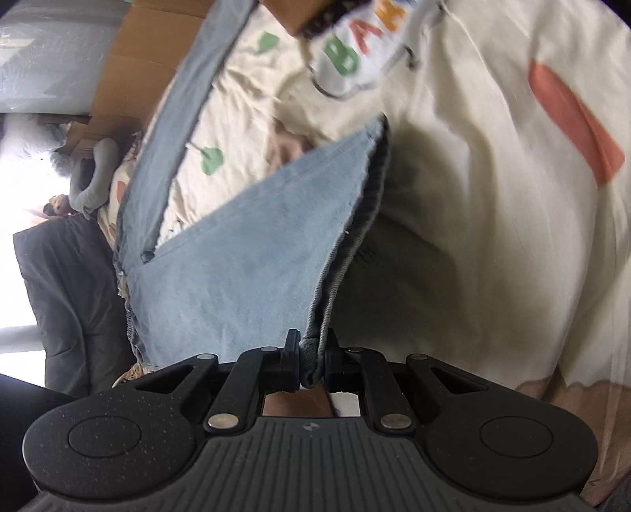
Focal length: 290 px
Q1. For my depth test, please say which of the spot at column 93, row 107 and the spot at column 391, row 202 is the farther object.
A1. the spot at column 93, row 107

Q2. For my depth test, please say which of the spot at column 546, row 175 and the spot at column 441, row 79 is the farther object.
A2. the spot at column 441, row 79

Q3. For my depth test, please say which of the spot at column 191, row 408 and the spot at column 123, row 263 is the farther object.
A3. the spot at column 123, row 263

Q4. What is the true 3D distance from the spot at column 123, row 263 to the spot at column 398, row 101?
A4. 90.6 cm

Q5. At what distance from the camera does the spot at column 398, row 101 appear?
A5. 20.5 cm

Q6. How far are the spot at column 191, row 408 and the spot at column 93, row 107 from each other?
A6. 106.3 cm

